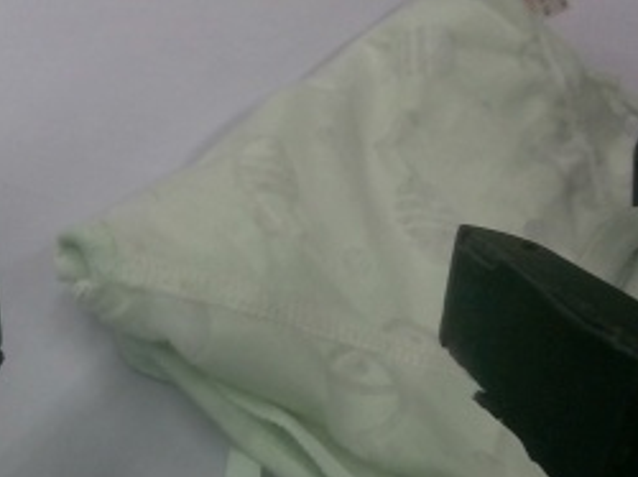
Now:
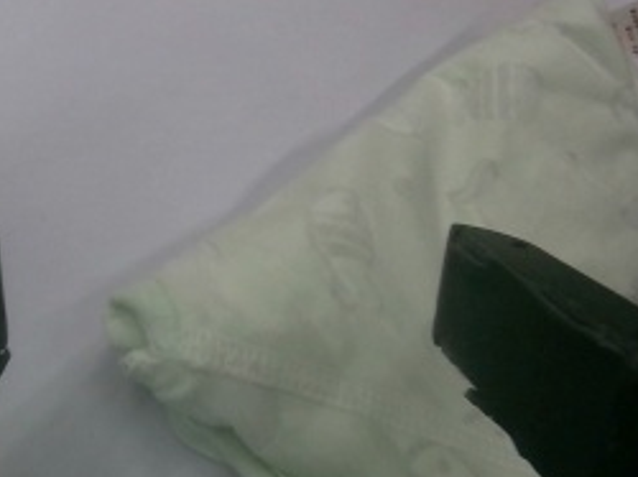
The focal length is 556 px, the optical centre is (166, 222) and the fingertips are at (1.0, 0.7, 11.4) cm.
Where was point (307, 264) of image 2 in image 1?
[233, 198]
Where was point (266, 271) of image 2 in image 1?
[197, 206]
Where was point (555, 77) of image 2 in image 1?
[467, 35]
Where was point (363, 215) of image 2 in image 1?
[288, 158]
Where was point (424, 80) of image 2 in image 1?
[352, 45]
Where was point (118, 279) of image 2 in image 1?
[71, 226]
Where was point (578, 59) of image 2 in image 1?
[487, 19]
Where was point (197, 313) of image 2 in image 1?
[133, 243]
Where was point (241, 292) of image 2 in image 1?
[172, 223]
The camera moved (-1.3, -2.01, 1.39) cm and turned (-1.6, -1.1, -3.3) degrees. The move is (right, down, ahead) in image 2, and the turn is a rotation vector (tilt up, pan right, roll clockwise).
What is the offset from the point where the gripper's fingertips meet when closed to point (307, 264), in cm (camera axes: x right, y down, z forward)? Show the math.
Match in image 1: (233, 198)
Lens distortion: small
Corrected for the turn = (233, 198) rotated by (1.6, 1.1, 3.3) degrees = (246, 187)
Disparity in y = 187 - 264 = -77 px
Pixels from centre = 187 - 222 = -35 px
Depth = (focal length * move down - pixels from centre * move ahead) / disparity = (556 * (-2.01) - (-35) * 1.39) / (-77) = (-1117.56 - (-48.65)) / (-77) = -1068.91 / (-77) = 13.9 cm
Right of the camera = (x - centre x) * depth / focal length = (307 - 166) * 13.9 / 556 = 3.5 cm
Down from the camera = (y - centre y) * depth / focal length = (264 - 222) * 13.9 / 556 = 1.1 cm
Offset = (right, down, depth) - fingertips = (3.5, 1.1, 13.9) - (1.0, 0.7, 11.4) = (2.5, 0.4, 2.5) cm
Between the fingers? no
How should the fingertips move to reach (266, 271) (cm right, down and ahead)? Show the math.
Match in image 1: (197, 206)
Lens distortion: small
Corrected for the turn = (197, 206) rotated by (1.6, 1.1, 3.3) degrees = (209, 193)
Disparity in y = 193 - 271 = -78 px
Pixels from centre = 193 - 222 = -29 px
Depth = (focal length * move down - pixels from centre * move ahead) / disparity = (556 * (-2.01) - (-29) * 1.39) / (-78) = (-1117.56 - (-40.31)) / (-78) = -1077.25 / (-78) = 13.8 cm
Right of the camera = (x - centre x) * depth / focal length = (266 - 166) * 13.8 / 556 = 2.5 cm
Down from the camera = (y - centre y) * depth / focal length = (271 - 222) * 13.8 / 556 = 1.2 cm
Offset = (right, down, depth) - fingertips = (2.5, 1.2, 13.8) - (1.0, 0.7, 11.4) = (1.5, 0.5, 2.4) cm
Between the fingers? no
